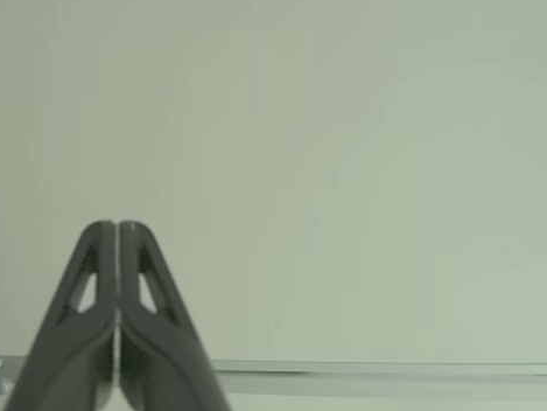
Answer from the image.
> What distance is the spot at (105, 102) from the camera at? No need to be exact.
57cm
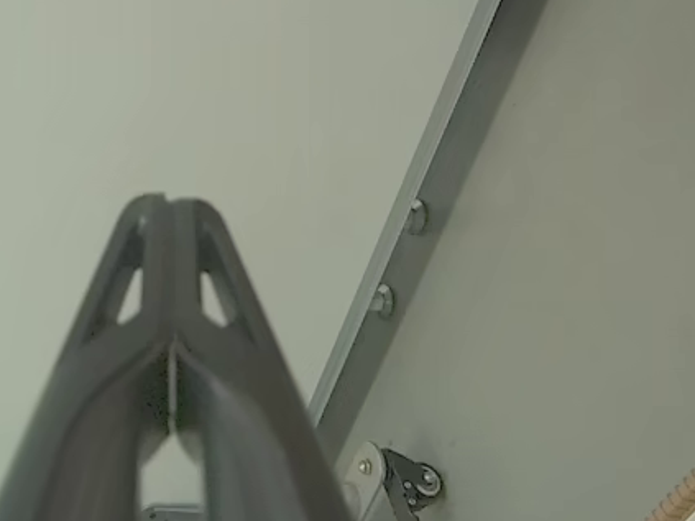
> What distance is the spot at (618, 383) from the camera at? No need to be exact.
67cm
